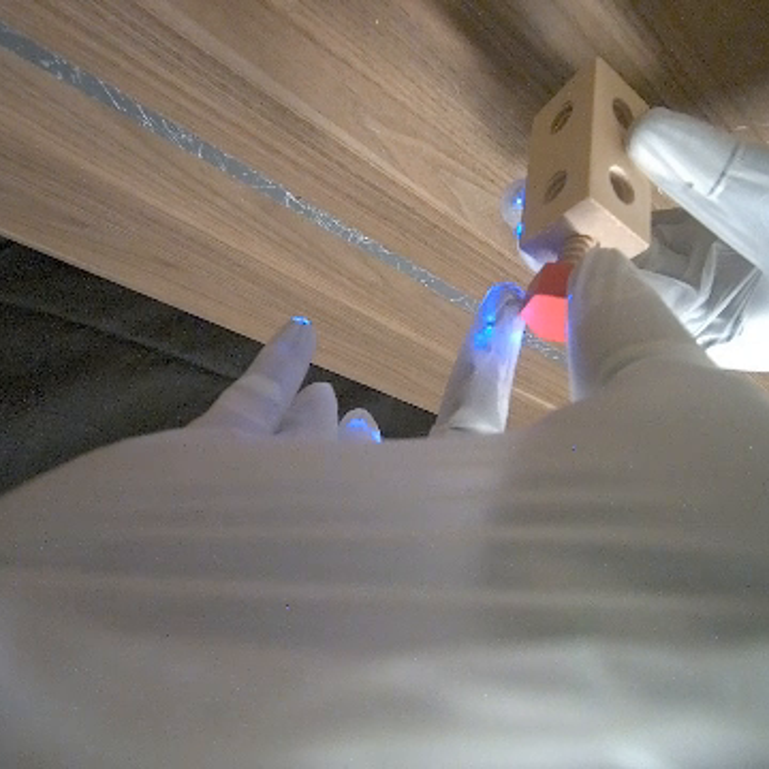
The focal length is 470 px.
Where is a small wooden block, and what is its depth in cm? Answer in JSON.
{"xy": [590, 193], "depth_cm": 14.3}
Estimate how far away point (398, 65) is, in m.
0.260
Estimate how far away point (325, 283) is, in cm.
46.4
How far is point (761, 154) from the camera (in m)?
0.146
